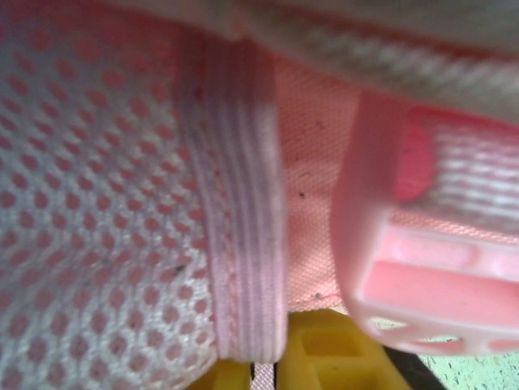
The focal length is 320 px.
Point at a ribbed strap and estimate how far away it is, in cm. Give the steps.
Pixel: (243, 227)
Edge pixels: (219, 39), (250, 361)
Size in pixels = √((250 - 219)² + (361 - 39)²) = 323 px
Real size ≈ 5.7 cm
Depth = focal length × real size / size in pixels = 320 × 5.7 / 323 = 5.6 cm
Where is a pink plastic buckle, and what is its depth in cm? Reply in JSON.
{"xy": [430, 276], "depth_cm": 6.5}
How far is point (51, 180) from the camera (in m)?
0.053
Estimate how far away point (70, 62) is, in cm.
5.0
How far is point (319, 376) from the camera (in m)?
0.056
